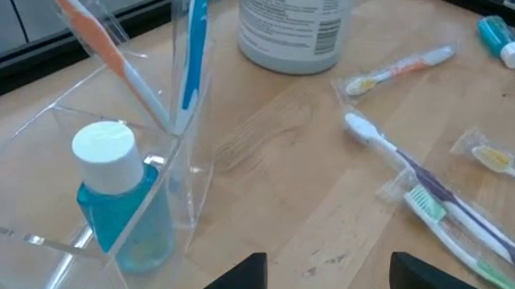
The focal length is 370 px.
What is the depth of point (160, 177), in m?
0.162
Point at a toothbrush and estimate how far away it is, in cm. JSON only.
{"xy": [84, 23], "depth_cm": 16.9}
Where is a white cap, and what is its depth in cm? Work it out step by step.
Position in the image: (104, 142)
Edges: (96, 122), (120, 193)
Span in the image = √((120 - 96)² + (193 - 122)²) = 75 px
Physical span ≈ 3.0 cm
Depth = focal length × physical span / span in the image = 370 × 3.0 / 75 = 14.8 cm
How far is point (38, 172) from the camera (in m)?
0.243
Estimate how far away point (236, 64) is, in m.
0.355
